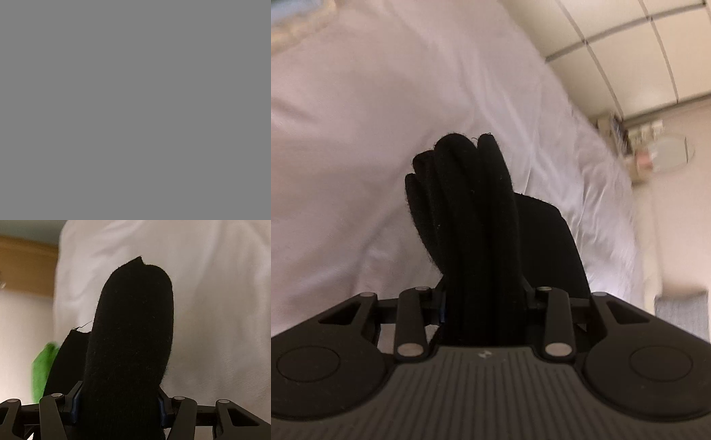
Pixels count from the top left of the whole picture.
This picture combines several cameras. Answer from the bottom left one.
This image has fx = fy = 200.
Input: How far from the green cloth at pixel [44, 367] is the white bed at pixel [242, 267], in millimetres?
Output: about 596 millimetres
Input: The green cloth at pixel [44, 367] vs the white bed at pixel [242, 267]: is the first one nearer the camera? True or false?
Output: false
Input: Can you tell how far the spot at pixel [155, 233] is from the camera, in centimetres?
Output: about 41.8 centimetres
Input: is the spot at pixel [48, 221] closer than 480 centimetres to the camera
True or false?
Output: true
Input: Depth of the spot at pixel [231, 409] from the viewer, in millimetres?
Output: about 82 millimetres
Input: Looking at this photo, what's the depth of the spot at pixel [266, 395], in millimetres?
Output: about 190 millimetres
